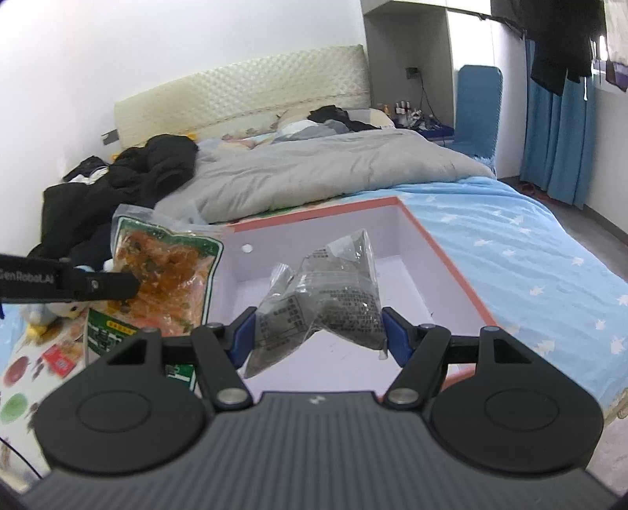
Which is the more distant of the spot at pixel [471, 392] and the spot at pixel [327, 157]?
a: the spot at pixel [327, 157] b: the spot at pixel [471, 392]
a
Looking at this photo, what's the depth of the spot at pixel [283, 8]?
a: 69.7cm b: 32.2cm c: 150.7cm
c
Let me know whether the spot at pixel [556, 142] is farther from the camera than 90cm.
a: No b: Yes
b
